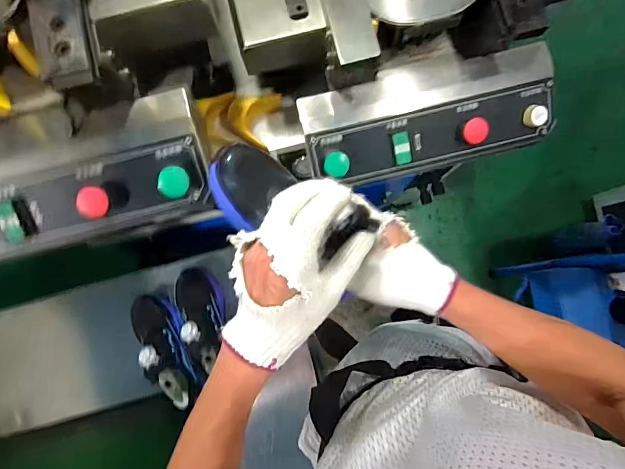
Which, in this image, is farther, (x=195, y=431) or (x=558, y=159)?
(x=558, y=159)

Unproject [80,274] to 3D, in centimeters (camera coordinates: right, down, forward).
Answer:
(-84.9, 14.7, 143.6)

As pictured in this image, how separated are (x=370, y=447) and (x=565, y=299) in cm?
112.7

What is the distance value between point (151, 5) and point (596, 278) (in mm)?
1328

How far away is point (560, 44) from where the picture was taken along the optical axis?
5.830 ft

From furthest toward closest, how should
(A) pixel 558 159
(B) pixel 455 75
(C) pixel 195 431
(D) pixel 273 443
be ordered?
(A) pixel 558 159 → (D) pixel 273 443 → (B) pixel 455 75 → (C) pixel 195 431

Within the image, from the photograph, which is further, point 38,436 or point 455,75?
point 38,436

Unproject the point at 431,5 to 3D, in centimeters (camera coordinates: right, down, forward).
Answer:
(16.9, -32.6, 55.8)

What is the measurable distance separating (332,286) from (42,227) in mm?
447

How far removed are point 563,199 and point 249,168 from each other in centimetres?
146.2

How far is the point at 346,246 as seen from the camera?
34.2 cm

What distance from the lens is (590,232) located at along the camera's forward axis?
129.3 cm

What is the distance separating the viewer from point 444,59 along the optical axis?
25.90 inches

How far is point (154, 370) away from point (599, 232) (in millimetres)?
1370

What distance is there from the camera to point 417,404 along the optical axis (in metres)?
0.405

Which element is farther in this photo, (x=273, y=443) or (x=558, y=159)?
(x=558, y=159)

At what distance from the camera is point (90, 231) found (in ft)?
1.963

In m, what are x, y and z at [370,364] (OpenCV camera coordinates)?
(0.078, 0.177, 0.534)

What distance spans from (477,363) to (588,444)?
23.5cm

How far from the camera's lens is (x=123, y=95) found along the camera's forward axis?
20.16 inches

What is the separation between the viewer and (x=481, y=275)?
1.438m

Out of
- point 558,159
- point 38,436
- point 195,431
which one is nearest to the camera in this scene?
point 195,431

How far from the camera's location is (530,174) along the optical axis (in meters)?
1.415
